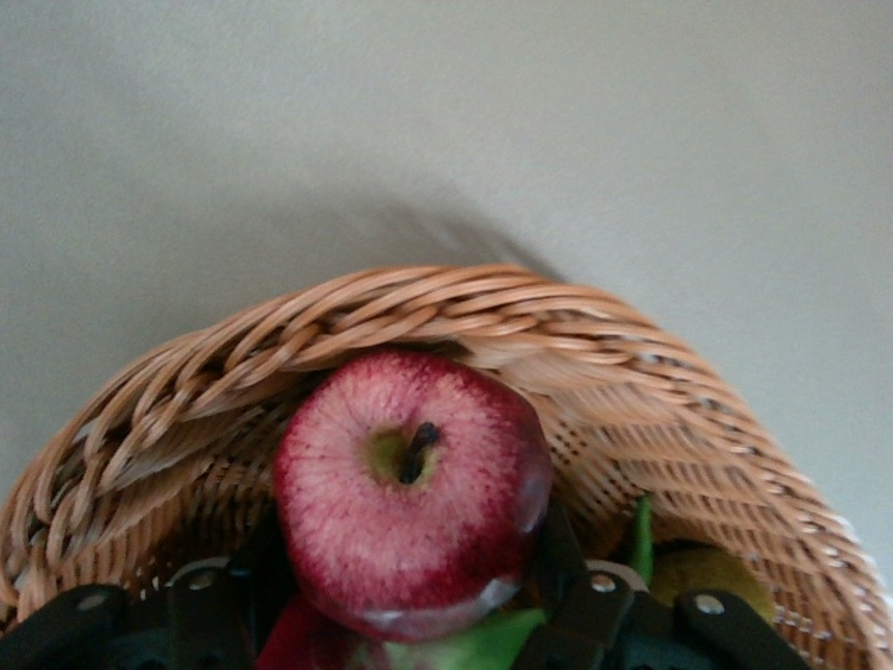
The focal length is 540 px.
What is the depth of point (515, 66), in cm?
17.6
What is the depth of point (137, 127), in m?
0.16
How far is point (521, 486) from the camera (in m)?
0.13
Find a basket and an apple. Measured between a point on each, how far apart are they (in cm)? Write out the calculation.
Basket: pixel (137, 496), depth ≈ 14.6 cm
Apple: pixel (413, 466), depth ≈ 12.7 cm
Gap across the image ≈ 7.8 cm
Depth gap = 14.6 - 12.7 = 1.9 cm
Distance = √(gap across the image² + depth gap²) = √(7.8² + 1.9²) = 8.0 cm
